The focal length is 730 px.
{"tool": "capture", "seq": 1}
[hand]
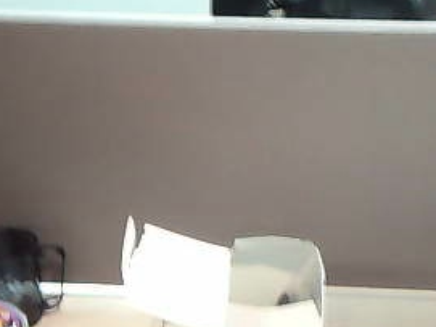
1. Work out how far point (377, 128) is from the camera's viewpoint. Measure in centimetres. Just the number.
75.1
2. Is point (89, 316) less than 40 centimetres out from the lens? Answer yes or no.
No.
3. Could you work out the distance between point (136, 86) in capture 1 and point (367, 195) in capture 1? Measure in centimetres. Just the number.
27.3
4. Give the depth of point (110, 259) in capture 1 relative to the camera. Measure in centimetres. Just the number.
85.2
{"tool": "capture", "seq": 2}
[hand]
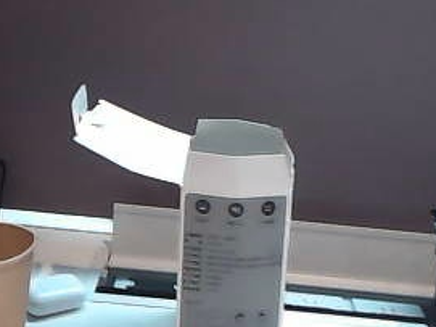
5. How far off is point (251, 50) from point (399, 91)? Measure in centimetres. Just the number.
15.5
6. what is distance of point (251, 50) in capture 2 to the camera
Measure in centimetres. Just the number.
72.9
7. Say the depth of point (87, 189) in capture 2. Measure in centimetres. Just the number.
78.7
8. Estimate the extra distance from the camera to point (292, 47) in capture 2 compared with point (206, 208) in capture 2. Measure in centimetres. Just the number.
21.9
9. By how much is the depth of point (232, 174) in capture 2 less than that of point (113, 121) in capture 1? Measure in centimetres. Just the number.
27.3
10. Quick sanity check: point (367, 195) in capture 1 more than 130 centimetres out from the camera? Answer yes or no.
No.
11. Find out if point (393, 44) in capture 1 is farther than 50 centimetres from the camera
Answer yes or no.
Yes.
